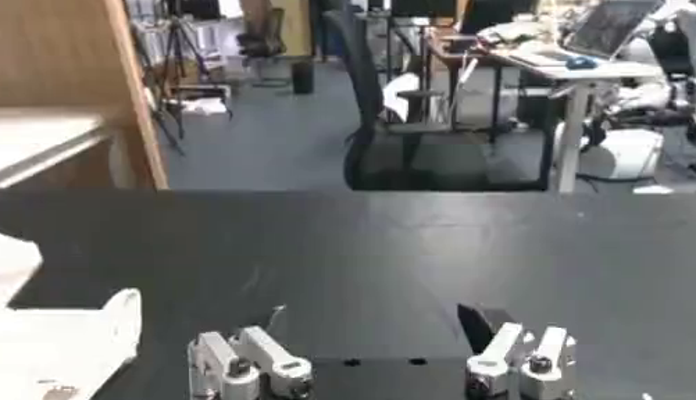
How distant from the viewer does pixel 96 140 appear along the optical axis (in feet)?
3.785

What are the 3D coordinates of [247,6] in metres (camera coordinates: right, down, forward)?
(-1.252, -2.419, 5.694)

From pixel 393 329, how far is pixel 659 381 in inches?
7.57

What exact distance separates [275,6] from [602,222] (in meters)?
5.880

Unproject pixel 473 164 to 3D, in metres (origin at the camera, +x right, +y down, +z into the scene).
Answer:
(0.464, -0.131, 1.680)

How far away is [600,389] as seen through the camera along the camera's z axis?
1.003 ft

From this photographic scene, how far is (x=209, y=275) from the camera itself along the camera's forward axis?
46.2 cm

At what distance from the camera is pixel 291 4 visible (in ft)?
18.888

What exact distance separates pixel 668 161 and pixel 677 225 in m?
2.836

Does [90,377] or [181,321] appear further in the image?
[181,321]

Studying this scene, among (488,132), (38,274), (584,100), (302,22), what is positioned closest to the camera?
(38,274)

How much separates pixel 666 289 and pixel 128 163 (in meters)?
1.316

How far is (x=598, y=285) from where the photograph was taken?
0.414 metres

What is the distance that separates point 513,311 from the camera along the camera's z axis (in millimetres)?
386

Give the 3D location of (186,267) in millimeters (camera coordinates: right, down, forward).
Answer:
(-170, 71, 478)

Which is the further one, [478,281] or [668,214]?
[668,214]

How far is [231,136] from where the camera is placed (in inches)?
152.05

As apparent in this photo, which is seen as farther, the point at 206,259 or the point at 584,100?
the point at 584,100

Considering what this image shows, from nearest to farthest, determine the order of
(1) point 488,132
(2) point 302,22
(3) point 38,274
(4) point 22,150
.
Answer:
1. (3) point 38,274
2. (4) point 22,150
3. (1) point 488,132
4. (2) point 302,22

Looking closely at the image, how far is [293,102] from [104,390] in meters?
4.737

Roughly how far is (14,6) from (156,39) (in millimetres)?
3785

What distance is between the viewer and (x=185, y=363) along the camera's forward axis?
0.350 metres

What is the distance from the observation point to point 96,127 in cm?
113.9
